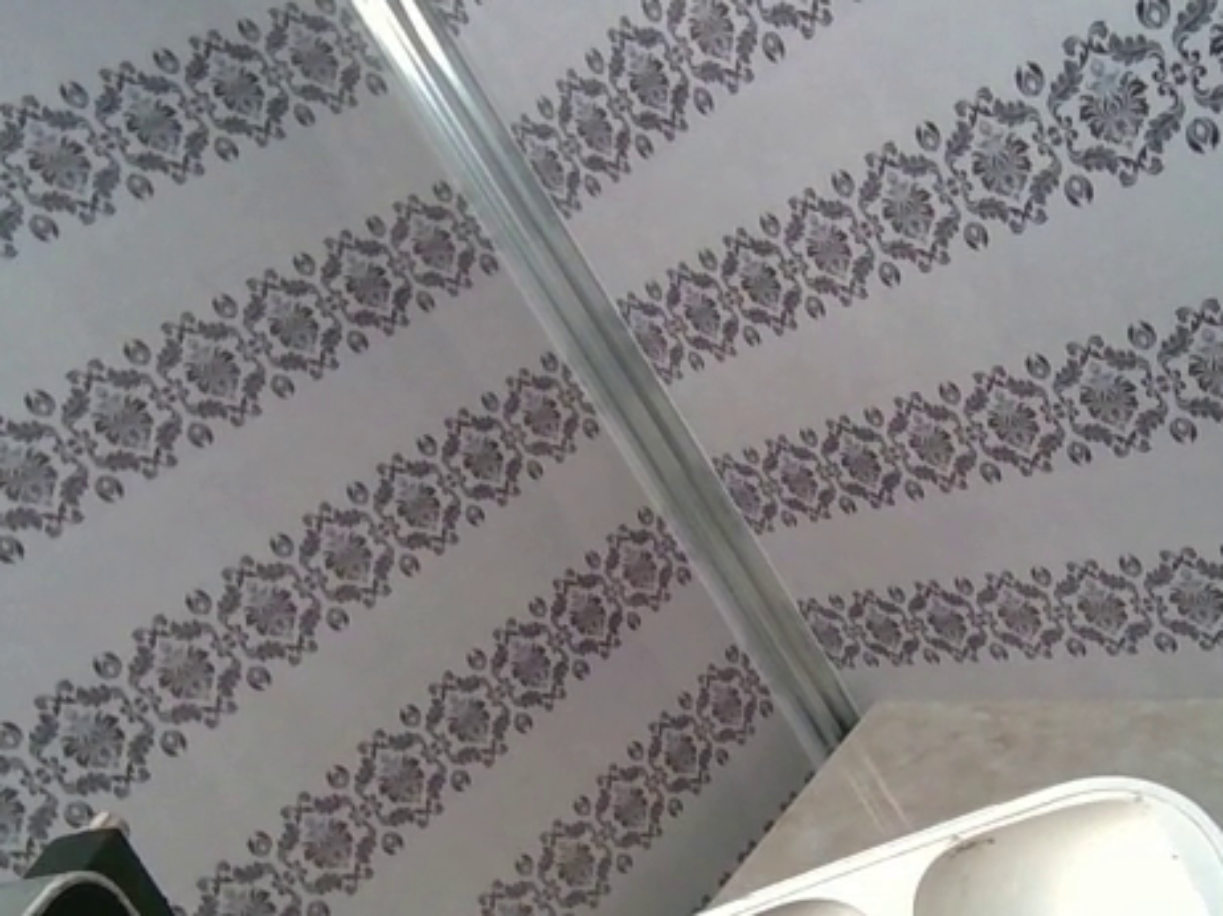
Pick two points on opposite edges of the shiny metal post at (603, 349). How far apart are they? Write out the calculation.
Actual size ≈ 4.9 cm
Edge pixels: (572, 368), (629, 334)
Size in pixels = sqrt((629 - 572)^2 + (368 - 334)^2) = 66 px
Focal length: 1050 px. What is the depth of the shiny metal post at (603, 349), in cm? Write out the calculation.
Distance from the camera = focal length * actual size / size in pixels = 1050 * 4.9 / 66 = 78.0 cm
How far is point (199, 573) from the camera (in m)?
0.607
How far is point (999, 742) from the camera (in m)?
0.708
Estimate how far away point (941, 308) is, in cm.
58.7
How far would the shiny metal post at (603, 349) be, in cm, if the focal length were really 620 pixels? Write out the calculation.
Distance from the camera = focal length * actual size / size in pixels = 620 * 4.9 / 66 = 46.0 cm
